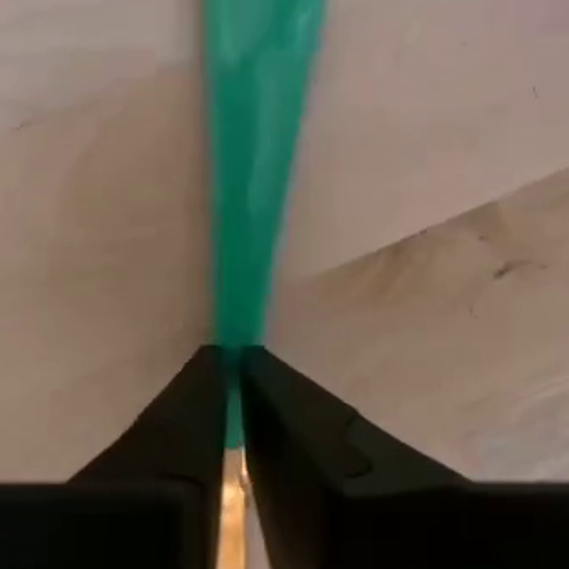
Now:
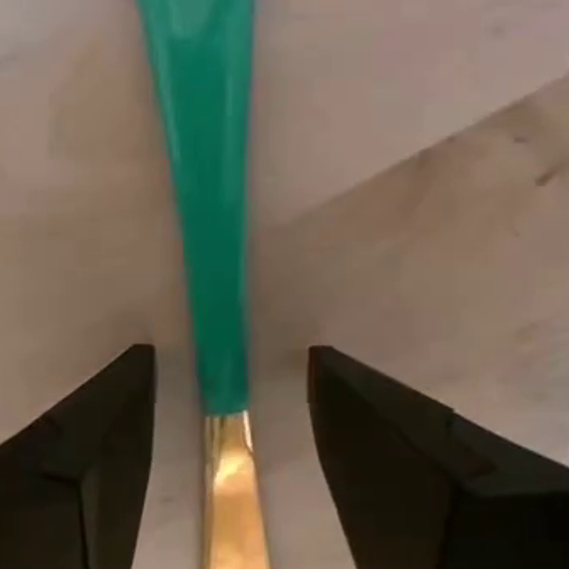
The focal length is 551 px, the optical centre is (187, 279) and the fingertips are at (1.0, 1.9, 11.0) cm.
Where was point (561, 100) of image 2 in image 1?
[521, 208]
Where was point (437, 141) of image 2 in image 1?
[419, 230]
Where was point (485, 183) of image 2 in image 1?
[449, 273]
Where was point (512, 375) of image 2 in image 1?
[462, 441]
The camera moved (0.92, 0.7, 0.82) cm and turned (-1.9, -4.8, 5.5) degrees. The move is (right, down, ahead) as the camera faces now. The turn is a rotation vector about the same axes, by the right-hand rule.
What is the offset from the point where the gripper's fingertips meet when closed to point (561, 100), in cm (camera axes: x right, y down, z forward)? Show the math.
Same point in image 1: (521, 208)
Lens distortion: small
With the camera's turn undone = (521, 208) rotated by (1.9, 4.8, -5.5) degrees = (580, 149)
Disparity in y = 149 - 100 = 49 px
Pixels from centre = 149 - 279 = -130 px
Depth = (focal length * move down - pixels from centre * move ahead) / disparity = (551 * 0.7 - (-130) * 0.82) / 49 = (385.7 - (-106.6)) / 49 = 492.3 / 49 = 10.0 cm
Right of the camera = (x - centre x) * depth / focal length = (561 - 187) * 10.0 / 551 = 6.8 cm
Down from the camera = (y - centre y) * depth / focal length = (100 - 279) * 10.0 / 551 = -3.2 cm
From the fingertips = (right, down, depth) - fingertips = (6.8, -3.2, 10.0) - (1.0, 1.9, 11.0) = (5.8, -5.1, -1.0) cm
If I closed now, would that point be between the fingertips? no
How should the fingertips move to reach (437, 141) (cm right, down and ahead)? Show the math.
Same point in image 1: (419, 230)
Lens distortion: small
With the camera's turn undone = (419, 230) rotated by (1.9, 4.8, -5.5) degrees = (470, 184)
Disparity in y = 184 - 141 = 43 px
Pixels from centre = 184 - 279 = -95 px
Depth = (focal length * move down - pixels from centre * move ahead) / disparity = (551 * 0.7 - (-95) * 0.82) / 43 = (385.7 - (-77.9)) / 43 = 463.6 / 43 = 10.8 cm
Right of the camera = (x - centre x) * depth / focal length = (437 - 187) * 10.8 / 551 = 4.9 cm
Down from the camera = (y - centre y) * depth / focal length = (141 - 279) * 10.8 / 551 = -2.7 cm
From the fingertips = (right, down, depth) - fingertips = (4.9, -2.7, 10.8) - (1.0, 1.9, 11.0) = (3.9, -4.6, -0.2) cm
If I closed now, would that point be between the fingertips? no
